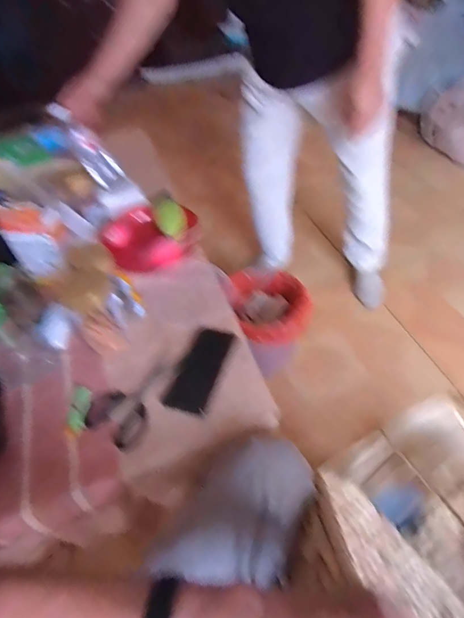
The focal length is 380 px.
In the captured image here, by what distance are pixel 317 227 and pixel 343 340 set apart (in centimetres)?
42.4

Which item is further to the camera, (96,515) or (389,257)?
(389,257)

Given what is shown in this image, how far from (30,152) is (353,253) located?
1022 mm

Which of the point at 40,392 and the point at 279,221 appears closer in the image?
the point at 40,392

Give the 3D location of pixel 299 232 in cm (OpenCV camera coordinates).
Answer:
(25.4, -28.7, 143.0)

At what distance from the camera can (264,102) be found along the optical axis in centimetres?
103.5

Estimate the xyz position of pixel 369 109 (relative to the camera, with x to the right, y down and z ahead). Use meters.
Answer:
(0.274, -0.400, 0.762)

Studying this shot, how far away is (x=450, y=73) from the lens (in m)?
1.70

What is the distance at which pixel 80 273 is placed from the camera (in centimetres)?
64.9

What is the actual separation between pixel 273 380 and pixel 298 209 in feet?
2.12

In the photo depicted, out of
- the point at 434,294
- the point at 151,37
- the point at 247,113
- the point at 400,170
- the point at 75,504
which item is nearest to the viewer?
the point at 75,504

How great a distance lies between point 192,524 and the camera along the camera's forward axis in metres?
0.45

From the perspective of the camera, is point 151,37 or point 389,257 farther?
point 389,257

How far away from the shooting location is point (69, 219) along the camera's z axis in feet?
2.60

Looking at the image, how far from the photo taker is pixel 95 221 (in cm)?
92.7

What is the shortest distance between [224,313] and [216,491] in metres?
0.34

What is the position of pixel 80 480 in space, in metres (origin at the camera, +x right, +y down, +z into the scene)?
(-0.210, 0.237, 0.525)

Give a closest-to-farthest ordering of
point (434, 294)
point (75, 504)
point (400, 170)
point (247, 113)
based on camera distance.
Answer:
1. point (75, 504)
2. point (247, 113)
3. point (434, 294)
4. point (400, 170)

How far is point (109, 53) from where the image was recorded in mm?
912

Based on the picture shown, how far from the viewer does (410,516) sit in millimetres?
745

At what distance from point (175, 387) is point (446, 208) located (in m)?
1.27

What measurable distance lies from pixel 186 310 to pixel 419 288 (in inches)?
35.25

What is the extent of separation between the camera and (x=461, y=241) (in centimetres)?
130.2
